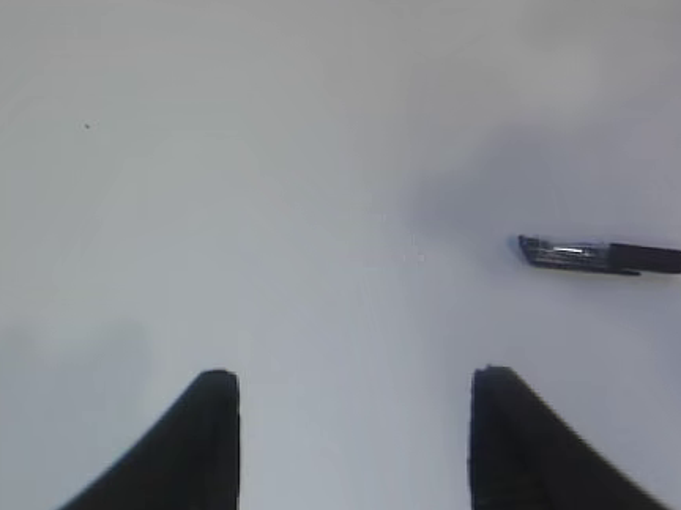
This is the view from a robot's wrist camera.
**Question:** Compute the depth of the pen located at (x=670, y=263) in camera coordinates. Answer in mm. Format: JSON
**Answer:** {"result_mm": 331}

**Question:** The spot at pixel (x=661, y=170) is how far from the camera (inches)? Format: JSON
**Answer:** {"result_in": 13.7}

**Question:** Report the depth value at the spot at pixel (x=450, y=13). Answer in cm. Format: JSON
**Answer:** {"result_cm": 37.8}

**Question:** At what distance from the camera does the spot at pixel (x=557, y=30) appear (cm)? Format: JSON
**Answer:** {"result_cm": 37.0}

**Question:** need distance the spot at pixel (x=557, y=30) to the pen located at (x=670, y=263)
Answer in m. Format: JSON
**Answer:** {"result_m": 0.123}

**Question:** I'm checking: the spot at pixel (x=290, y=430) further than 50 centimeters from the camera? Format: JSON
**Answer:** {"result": false}

